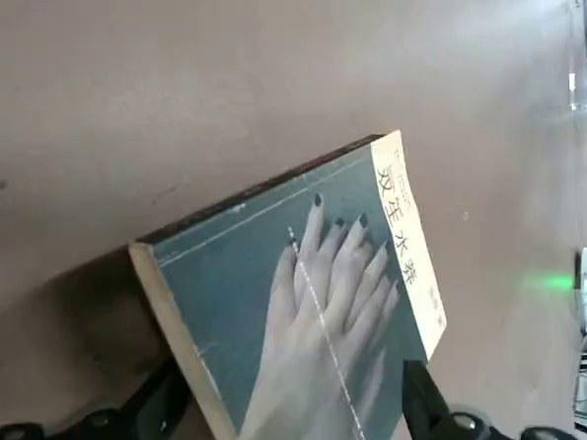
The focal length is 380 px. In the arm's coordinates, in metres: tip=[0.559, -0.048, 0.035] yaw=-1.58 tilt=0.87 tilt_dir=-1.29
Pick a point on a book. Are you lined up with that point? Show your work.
Book: at (292, 293)
Where the gripper would land if lowered straight down: (286, 363)
Offset right in the image ~ 0.006 m
Offset up in the image ~ 0.029 m
Image right, in the arm's axes = (cos(yaw), sin(yaw)) = (cos(-1.58), sin(-1.58)) = (-0.009, -1.000)
Image up, in the arm's axes = (-sin(yaw), cos(yaw)) = (1.000, -0.009)
Move = offset right * image right + offset up * image up = 0.006 * (-0.009, -1.000) + 0.029 * (1.000, -0.009) = (0.029, -0.006) m
New position = tip + move = (0.559, -0.048) + (0.029, -0.006) = (0.588, -0.054) m
Distance to move = sqrt(0.029**2 + (-0.006)**2) = 0.030 m
Lined up (within 0.02 m)? 0.030 >= 0.02, so no
